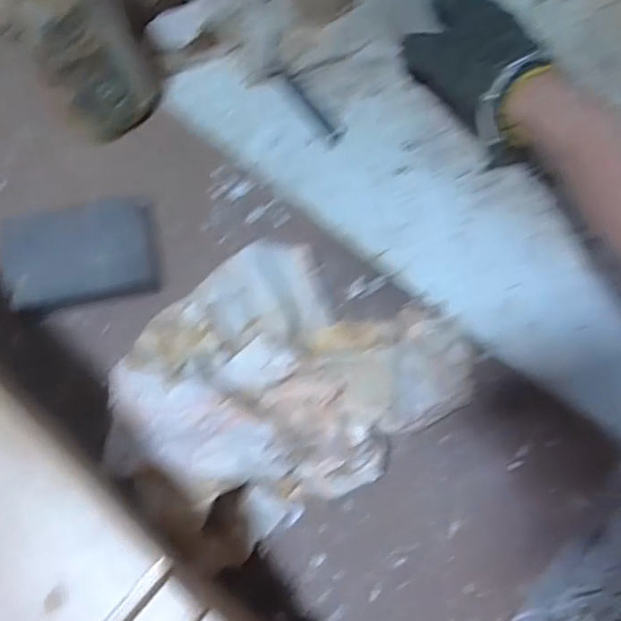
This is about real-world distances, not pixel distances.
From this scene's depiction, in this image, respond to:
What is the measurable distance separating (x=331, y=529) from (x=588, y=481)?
17.7 cm

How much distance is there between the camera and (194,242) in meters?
0.445

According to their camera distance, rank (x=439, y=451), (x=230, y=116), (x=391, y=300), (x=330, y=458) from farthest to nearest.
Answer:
(x=230, y=116)
(x=391, y=300)
(x=439, y=451)
(x=330, y=458)

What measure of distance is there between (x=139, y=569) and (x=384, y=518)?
0.635 ft

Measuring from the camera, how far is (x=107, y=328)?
0.431 m

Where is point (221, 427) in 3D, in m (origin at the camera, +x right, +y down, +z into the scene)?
(-0.051, 0.067, 0.341)

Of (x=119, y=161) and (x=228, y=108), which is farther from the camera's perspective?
(x=228, y=108)

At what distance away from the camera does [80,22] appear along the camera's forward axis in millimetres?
384

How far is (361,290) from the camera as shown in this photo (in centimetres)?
43.0

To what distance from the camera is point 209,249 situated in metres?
0.445

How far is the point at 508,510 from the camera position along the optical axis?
387mm

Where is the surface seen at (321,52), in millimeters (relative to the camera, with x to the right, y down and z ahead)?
(10, -224, 512)

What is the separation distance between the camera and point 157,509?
0.333 m

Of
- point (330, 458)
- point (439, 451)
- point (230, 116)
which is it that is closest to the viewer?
point (330, 458)

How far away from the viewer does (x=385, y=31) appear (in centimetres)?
51.5

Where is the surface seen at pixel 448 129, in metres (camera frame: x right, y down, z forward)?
(0.117, -0.153, 0.496)

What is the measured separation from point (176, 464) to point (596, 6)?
0.541m

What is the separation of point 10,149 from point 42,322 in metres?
0.148

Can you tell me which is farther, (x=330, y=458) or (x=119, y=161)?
(x=119, y=161)

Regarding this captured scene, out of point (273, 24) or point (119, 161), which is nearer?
point (119, 161)

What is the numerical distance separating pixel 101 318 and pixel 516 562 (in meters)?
0.330

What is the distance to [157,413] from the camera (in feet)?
1.190

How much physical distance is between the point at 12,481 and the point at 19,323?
8.34 inches
